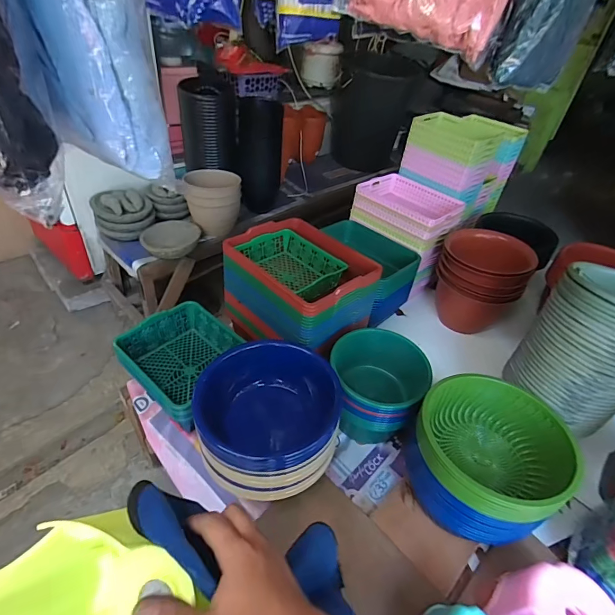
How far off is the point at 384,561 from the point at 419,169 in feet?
4.142

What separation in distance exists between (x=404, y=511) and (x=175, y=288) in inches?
47.81

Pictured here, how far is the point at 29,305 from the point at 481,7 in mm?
2059

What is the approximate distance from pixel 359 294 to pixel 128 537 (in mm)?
850

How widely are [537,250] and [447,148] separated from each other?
0.508m

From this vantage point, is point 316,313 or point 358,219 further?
point 358,219

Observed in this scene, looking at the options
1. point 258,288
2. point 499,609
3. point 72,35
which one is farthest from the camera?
point 258,288

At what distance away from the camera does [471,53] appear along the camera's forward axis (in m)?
0.413

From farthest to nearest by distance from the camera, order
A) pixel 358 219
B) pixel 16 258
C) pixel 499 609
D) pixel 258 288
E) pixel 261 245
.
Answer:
pixel 16 258
pixel 358 219
pixel 261 245
pixel 258 288
pixel 499 609

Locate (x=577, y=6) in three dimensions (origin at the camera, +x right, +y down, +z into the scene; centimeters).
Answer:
(40.5, -45.3, 57.8)

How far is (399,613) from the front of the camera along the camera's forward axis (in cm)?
79.4

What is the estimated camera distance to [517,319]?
4.944ft

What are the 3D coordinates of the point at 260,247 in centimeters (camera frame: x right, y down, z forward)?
(-14.5, -18.6, 119.3)

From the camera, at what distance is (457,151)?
132.7 cm

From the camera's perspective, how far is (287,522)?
884 millimetres

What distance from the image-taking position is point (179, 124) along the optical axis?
1655 millimetres

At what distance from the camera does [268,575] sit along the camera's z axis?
0.966 feet

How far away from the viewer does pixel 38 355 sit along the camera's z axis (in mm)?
1635

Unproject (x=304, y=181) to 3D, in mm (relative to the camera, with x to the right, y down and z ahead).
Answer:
(-16, -708, 2159)

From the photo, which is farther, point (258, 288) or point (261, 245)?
point (261, 245)

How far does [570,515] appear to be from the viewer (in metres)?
0.964

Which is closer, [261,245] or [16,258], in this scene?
[261,245]

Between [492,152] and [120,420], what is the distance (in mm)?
1709
